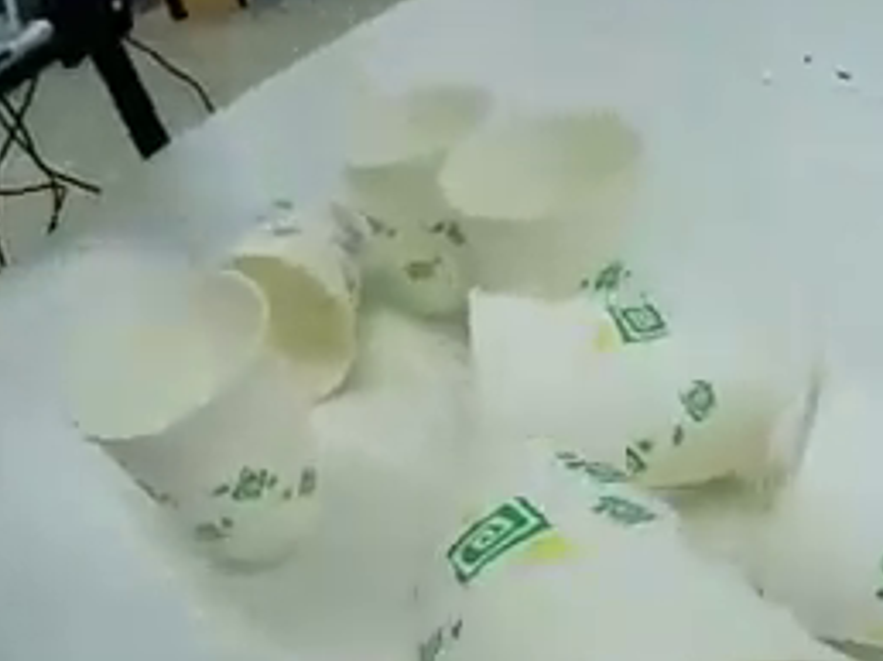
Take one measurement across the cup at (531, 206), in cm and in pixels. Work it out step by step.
Actual size: about 5.8 cm
Edges: (452, 212), (633, 200)
Size in pixels = sqrt((633 - 452)^2 + (212 - 200)^2) = 181 px
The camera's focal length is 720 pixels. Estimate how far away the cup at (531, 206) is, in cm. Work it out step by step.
Depth = focal length * actual size / size in pixels = 720 * 5.8 / 181 = 23.1 cm
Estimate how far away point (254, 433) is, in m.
0.209
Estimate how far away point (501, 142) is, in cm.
25.5
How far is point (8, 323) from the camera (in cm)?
44.4
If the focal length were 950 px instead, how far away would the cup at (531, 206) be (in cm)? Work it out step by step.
Depth = focal length * actual size / size in pixels = 950 * 5.8 / 181 = 30.4 cm
